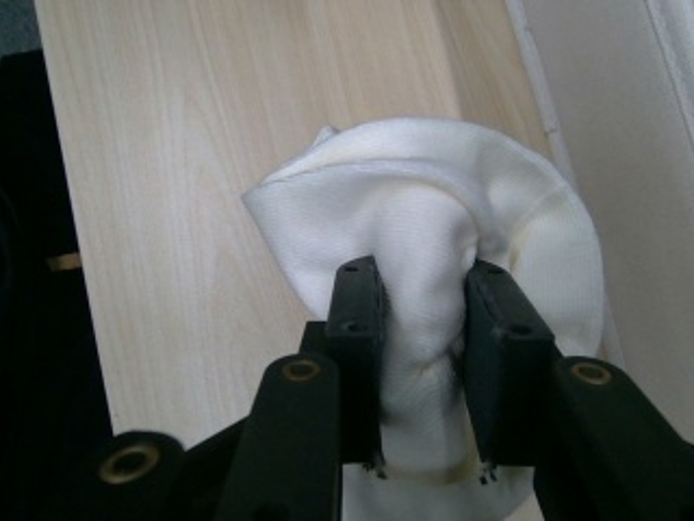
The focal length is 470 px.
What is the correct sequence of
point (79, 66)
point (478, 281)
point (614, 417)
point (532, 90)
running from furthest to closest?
point (79, 66), point (532, 90), point (478, 281), point (614, 417)

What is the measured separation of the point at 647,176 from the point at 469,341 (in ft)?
0.37

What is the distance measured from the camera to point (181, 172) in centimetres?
24.1

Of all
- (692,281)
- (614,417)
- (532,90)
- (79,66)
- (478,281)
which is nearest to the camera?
(614,417)

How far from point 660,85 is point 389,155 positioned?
0.10 meters

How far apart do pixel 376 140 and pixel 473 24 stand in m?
0.18

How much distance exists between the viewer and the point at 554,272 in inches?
3.92

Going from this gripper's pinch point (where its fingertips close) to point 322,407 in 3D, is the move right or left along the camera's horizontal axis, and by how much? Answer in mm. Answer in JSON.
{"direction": "left", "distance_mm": 18}

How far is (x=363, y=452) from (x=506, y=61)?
21.9 cm

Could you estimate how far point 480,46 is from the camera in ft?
0.78

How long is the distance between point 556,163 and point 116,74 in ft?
0.75

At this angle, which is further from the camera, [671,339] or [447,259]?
[671,339]

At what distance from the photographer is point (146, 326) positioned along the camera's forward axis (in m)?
0.23

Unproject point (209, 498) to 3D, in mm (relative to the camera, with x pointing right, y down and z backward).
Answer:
(-18, 31, -62)

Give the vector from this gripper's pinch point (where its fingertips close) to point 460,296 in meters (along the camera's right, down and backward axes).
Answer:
(0.007, 0.001, 0.020)

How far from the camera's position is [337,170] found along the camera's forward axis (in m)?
0.09

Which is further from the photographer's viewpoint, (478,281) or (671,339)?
(671,339)

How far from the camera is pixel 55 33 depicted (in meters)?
0.26

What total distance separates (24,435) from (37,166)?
18.1 cm

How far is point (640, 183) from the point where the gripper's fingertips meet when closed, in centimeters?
10.8

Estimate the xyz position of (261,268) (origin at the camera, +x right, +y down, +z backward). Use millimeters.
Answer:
(-41, 4, -231)

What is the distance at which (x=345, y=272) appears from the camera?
3.73 inches

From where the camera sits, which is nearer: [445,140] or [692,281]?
[445,140]

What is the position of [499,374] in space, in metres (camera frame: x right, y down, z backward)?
(0.024, 0.018, -0.073)

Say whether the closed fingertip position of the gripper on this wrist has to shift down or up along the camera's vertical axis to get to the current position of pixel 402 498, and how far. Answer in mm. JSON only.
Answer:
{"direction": "down", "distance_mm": 40}

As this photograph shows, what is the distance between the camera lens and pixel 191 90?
246mm

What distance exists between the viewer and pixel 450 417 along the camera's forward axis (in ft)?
0.30
